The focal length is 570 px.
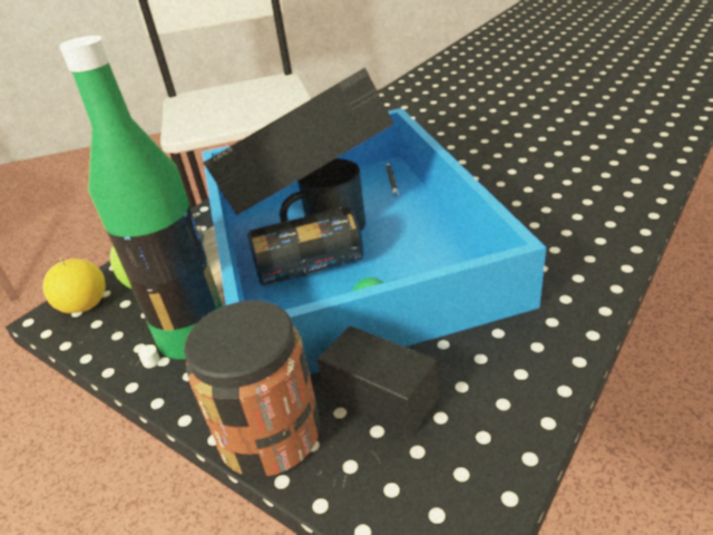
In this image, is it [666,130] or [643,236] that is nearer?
[643,236]

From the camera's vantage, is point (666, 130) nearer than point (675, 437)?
Yes

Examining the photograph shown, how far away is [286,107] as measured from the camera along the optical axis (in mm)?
1624

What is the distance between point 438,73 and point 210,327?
92.0 cm

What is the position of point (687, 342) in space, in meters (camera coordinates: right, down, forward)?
(0.796, 0.181, 1.357)

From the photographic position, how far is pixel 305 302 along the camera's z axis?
620 millimetres

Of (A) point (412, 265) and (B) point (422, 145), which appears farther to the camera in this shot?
(B) point (422, 145)

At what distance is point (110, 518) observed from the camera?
3.779 ft

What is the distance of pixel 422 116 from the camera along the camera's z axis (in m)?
1.004

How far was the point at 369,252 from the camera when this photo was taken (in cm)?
68.3

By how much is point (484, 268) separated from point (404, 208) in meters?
0.248

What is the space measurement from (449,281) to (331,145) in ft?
0.649

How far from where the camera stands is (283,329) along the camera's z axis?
1.360ft

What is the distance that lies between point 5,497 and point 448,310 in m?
1.176

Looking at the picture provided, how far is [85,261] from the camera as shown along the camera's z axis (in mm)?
645

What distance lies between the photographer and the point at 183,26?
67.32 inches

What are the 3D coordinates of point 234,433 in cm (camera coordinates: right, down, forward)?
(-9.0, 12.2, 41.7)

